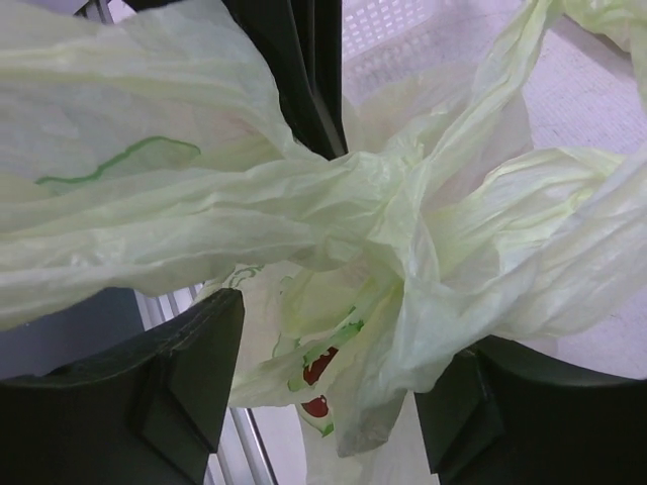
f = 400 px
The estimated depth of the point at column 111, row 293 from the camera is 0.48 m.
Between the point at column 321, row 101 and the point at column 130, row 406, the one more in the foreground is the point at column 130, row 406.
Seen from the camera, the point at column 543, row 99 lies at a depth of 0.34 m.
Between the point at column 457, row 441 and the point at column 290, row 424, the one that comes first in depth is the point at column 457, row 441.
